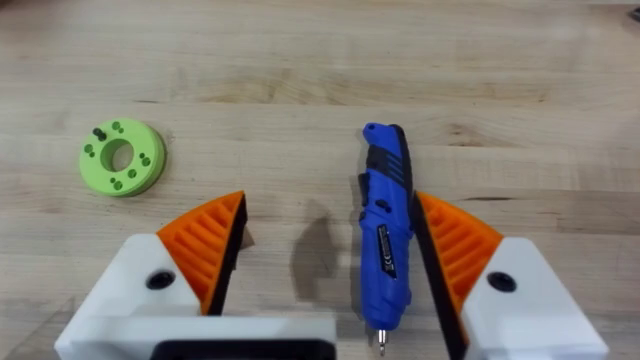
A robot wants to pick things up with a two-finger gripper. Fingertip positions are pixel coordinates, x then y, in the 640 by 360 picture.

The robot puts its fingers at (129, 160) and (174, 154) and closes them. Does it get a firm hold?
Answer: Yes

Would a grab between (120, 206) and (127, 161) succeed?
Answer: Yes

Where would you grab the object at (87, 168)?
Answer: [[128, 157], [149, 117]]

